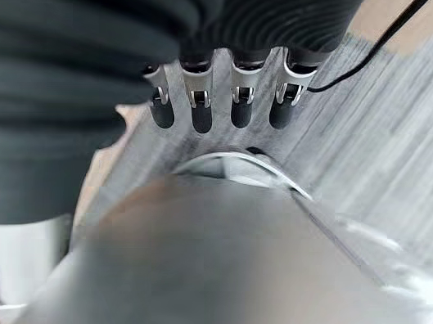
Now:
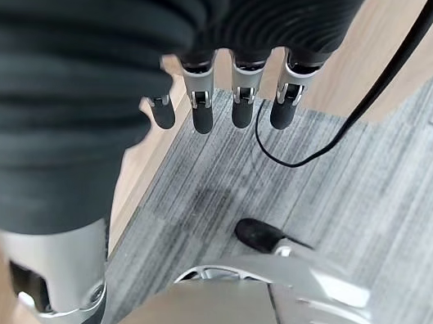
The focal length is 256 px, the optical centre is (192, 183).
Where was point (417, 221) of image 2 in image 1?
[420, 162]
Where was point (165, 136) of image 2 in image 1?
hidden
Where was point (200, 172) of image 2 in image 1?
hidden
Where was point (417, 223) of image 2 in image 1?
[419, 165]
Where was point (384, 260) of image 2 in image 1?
[380, 197]
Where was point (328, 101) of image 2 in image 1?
[363, 19]
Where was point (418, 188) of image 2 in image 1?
[429, 130]
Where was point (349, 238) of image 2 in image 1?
[351, 174]
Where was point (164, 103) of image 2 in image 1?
on the gripper
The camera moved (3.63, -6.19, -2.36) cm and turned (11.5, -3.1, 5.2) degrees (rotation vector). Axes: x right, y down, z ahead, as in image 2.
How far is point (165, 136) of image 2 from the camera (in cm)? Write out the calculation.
In image 1: hidden, so can't triangulate
Estimated depth ≈ 61.2 cm
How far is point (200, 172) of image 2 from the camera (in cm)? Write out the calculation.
In image 1: hidden, so can't triangulate
Estimated depth ≈ 63.6 cm
